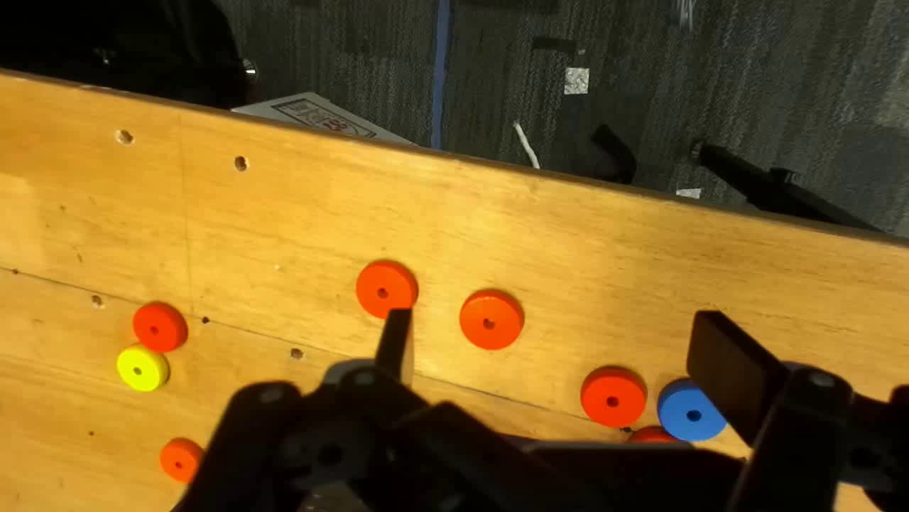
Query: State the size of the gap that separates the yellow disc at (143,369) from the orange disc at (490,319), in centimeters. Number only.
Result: 23.4
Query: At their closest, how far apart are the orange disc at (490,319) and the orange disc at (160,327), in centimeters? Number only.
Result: 20.6
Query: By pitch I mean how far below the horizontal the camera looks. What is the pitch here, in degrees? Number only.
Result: 66
